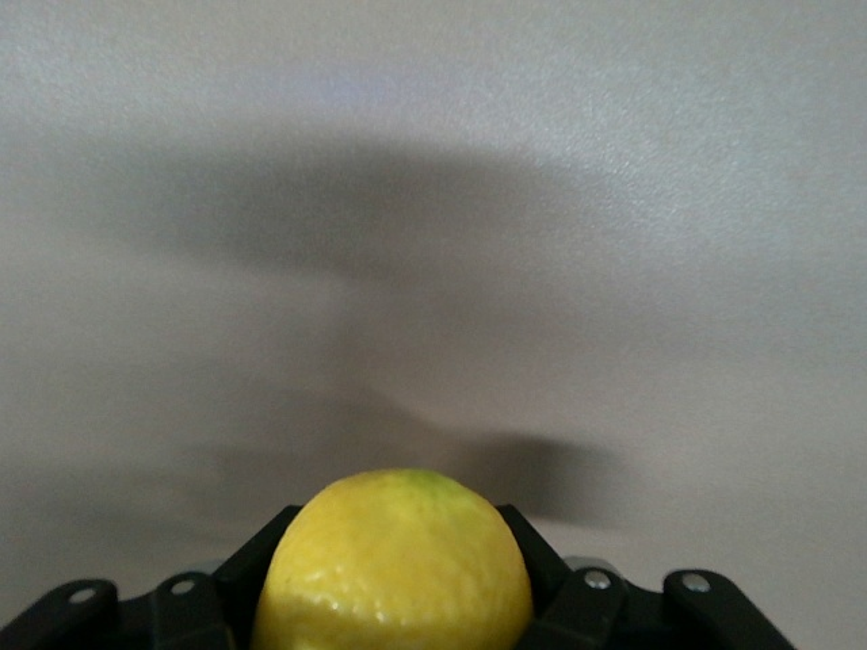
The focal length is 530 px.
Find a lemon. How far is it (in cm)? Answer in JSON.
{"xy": [393, 569], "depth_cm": 10.1}
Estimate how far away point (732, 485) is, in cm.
15.9
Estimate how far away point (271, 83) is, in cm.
14.2
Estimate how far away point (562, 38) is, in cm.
13.3
